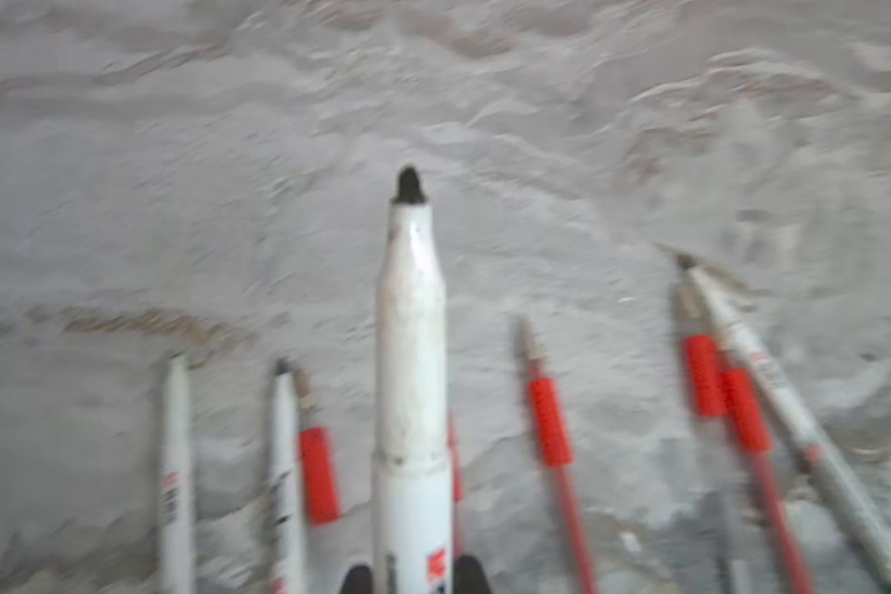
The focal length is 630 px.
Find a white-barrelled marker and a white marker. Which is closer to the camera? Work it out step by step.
White-barrelled marker: pixel (283, 430), depth: about 22.0 cm
White marker: pixel (413, 468), depth: about 7.9 cm
Comparison: 7.9 < 22.0
Closer to the camera: white marker
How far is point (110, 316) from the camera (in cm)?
23.8
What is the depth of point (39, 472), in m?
0.212
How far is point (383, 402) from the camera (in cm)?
8.2
